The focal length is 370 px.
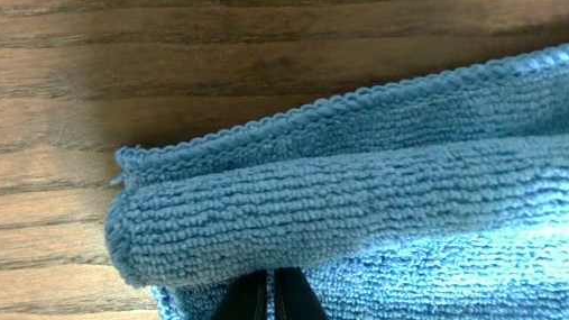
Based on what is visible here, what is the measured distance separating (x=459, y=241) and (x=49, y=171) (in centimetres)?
9.9

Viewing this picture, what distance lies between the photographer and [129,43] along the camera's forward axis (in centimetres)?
6.8

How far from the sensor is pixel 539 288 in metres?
0.10

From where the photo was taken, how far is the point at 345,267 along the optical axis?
9.5 centimetres

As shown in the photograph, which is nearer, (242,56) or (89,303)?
(242,56)

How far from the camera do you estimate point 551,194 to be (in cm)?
8.1

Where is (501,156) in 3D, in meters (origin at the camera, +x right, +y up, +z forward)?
(0.047, 0.001, 0.081)

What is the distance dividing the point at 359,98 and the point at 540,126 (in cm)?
4.3

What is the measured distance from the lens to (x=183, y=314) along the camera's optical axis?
0.305ft

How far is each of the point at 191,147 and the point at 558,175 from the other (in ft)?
0.26

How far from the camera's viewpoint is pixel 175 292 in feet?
0.30

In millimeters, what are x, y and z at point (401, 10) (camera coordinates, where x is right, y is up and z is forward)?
(23, 29, 71)

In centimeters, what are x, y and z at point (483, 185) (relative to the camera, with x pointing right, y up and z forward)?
(4.3, -0.5, 8.0)

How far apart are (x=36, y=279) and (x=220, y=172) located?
56 mm

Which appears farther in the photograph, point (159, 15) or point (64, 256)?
point (64, 256)

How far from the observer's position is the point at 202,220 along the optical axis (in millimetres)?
77

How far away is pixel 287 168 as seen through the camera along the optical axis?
80 mm

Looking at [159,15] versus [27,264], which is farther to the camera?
[27,264]

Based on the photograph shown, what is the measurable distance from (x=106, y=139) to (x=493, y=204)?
84 mm

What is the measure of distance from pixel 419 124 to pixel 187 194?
5.4cm

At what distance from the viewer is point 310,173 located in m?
0.08
